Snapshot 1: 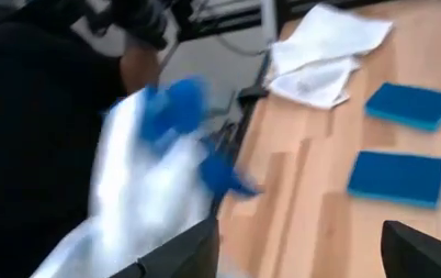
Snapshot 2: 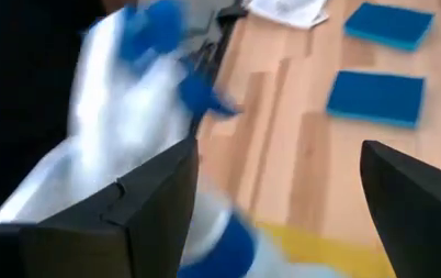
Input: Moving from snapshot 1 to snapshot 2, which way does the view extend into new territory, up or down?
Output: Down.
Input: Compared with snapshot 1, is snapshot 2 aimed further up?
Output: No.
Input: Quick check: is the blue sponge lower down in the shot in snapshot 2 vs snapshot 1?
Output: No.
